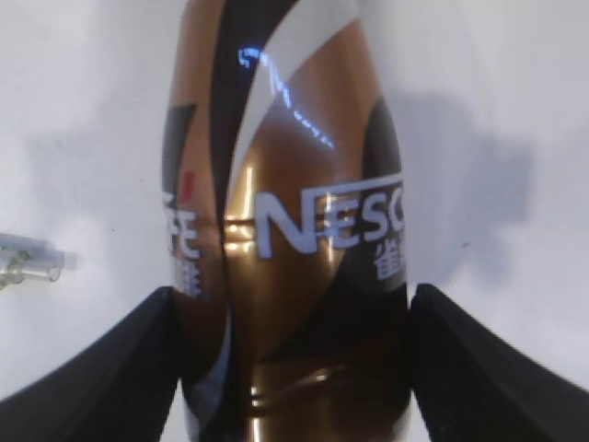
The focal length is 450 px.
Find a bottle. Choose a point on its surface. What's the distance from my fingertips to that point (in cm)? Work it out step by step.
Where the fingertips would meet: pixel (291, 298), depth ≈ 12.1 cm
Bottle: pixel (282, 184), depth ≈ 8.6 cm
Forward = object depth − fingertip depth = 8.6 − 12.1 = -3.5 cm
Right of the fingertips ≈ -0.1 cm
Down from the fingertips ≈ -2.9 cm
Distance = √(forward² + right² + down²) = √((-3.5)² + (-0.1)² + (-2.9)²) = 4.5 cm
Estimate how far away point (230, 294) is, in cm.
8.9
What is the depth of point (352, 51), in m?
0.091
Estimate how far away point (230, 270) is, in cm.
8.9
